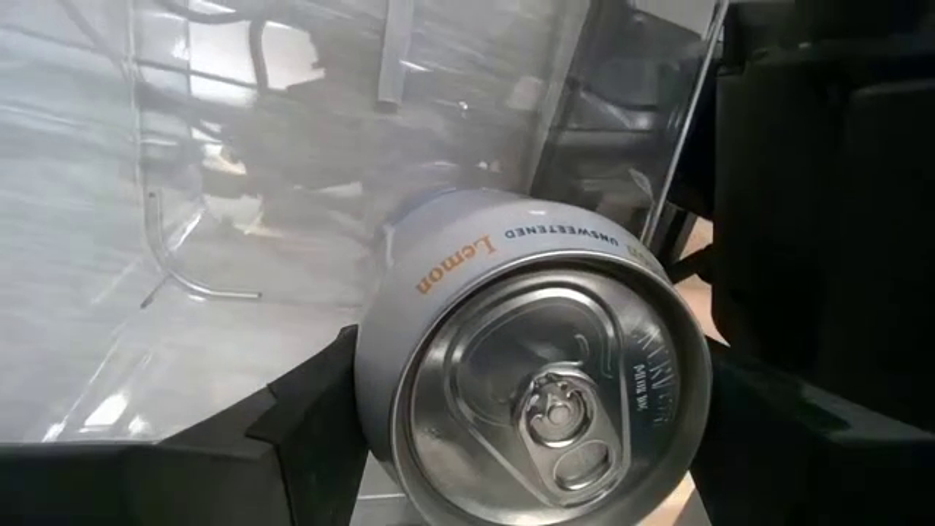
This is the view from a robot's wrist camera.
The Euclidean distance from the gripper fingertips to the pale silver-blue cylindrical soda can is 1.1 inches.
